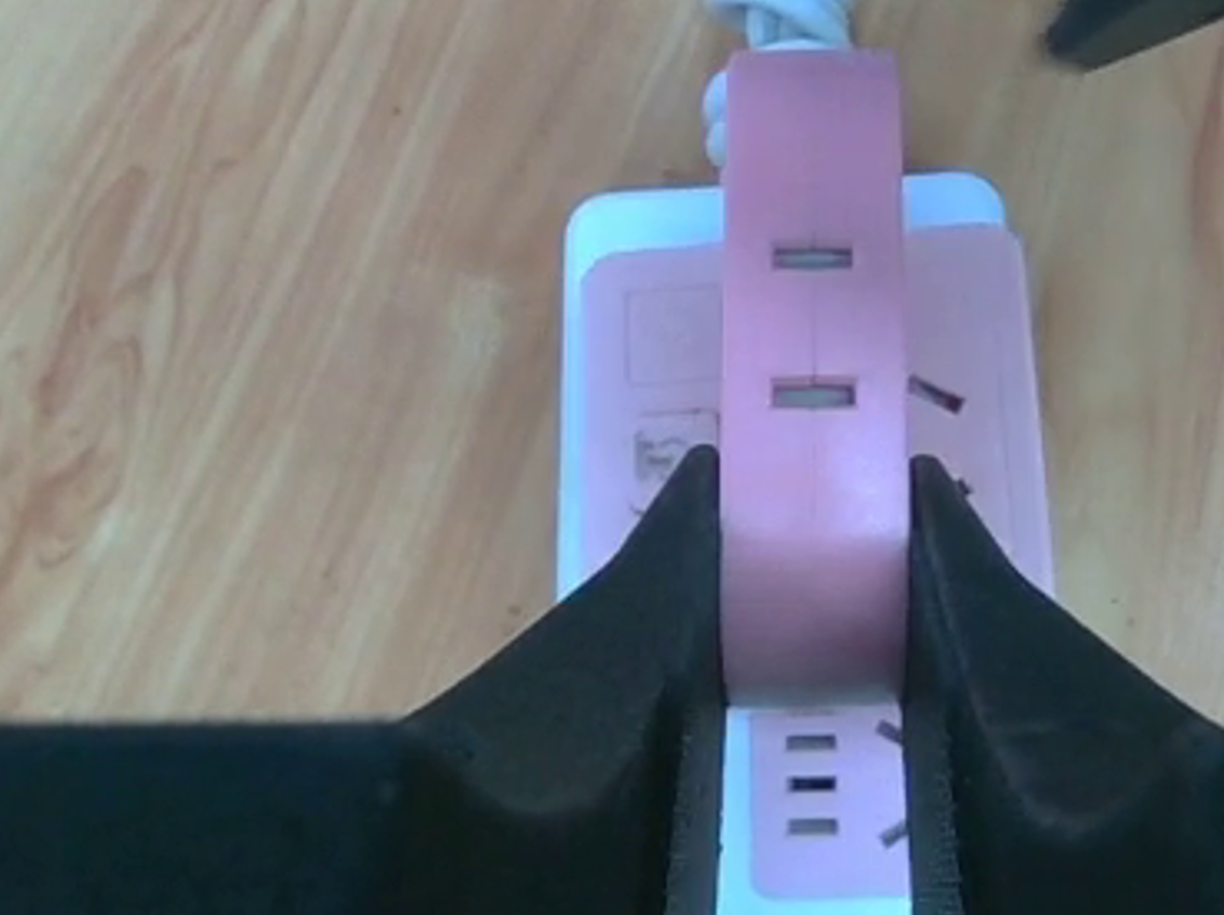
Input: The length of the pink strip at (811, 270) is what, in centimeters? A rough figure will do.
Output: 6 centimeters.
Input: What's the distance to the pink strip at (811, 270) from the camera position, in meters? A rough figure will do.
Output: 0.13 meters.
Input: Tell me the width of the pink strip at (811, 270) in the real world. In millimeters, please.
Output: 16 millimeters.
